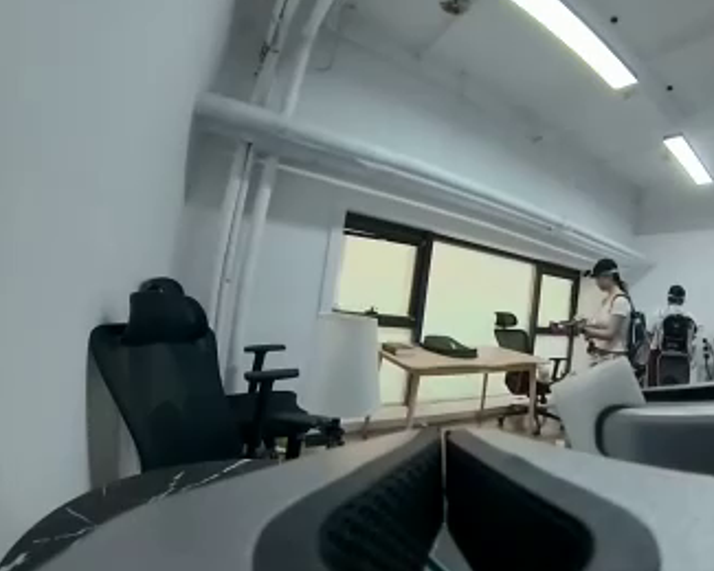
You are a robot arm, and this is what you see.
Of the spot at <453, 238> and the spot at <258, 231>, the one sitting further away is the spot at <453, 238>.
Seen from the camera, the spot at <341, 102> lies further off than the spot at <357, 376> by about 175 cm.
The camera sees the spot at <400, 77> at a depth of 250 cm.
In this image, the depth of the spot at <339, 286> is roughly 280 cm.
Measured point to point, the spot at <258, 231> and the spot at <506, 293> are 274 cm apart.
The depth of the spot at <506, 293> is 353 cm.
